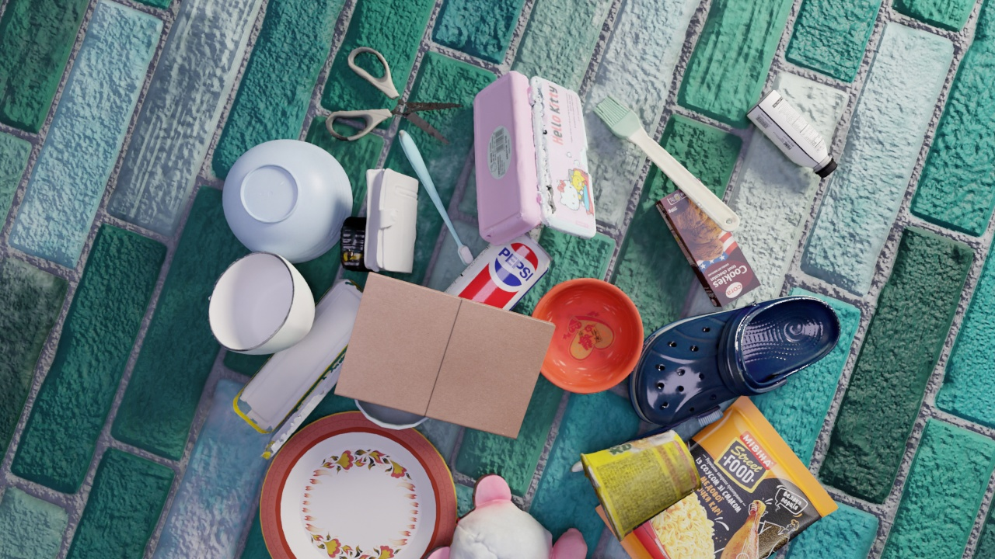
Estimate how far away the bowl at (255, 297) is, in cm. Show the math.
Edge pixels: (208, 304), (314, 304)
Physical size ≈ 11.9 cm
Apparent size = 314 - 208 = 106 px
Focal length ≈ 710 px
Depth = focal length * physical size / apparent size = 710 * 11.9 / 106 = 79.7 cm
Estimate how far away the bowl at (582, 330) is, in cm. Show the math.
Edge pixels: (588, 278), (588, 394)
Physical size ≈ 13.3 cm
Apparent size = 394 - 278 = 116 px
Depth = focal length * physical size / apparent size = 710 * 13.3 / 116 = 81.4 cm
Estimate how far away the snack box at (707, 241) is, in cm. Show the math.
Edge pixels: (675, 190), (738, 296)
Physical size ≈ 14.3 cm
Apparent size = sqrt((738 - 675)^2 + (296 - 190)^2) = 123 px
Depth = focal length * physical size / apparent size = 710 * 14.3 / 123 = 82.5 cm
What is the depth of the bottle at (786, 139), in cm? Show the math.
Edge pixels: (759, 101), (831, 173)
Physical size ≈ 11.8 cm
Apparent size = sqrt((831 - 759)^2 + (173 - 101)^2) = 102 px
Depth = focal length * physical size / apparent size = 710 * 11.8 / 102 = 82.1 cm
